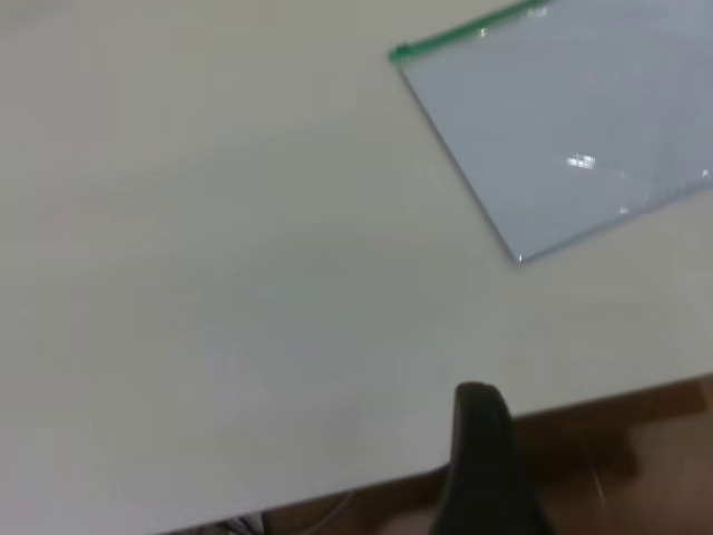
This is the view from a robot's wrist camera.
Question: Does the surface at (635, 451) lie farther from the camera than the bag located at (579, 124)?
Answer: yes

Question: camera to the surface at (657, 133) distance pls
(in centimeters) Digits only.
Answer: 58.0

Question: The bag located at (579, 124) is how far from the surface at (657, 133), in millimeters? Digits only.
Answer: 64

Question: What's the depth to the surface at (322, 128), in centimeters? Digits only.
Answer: 59.3

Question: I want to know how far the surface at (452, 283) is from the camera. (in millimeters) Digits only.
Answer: 541

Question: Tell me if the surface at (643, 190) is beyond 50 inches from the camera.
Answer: no

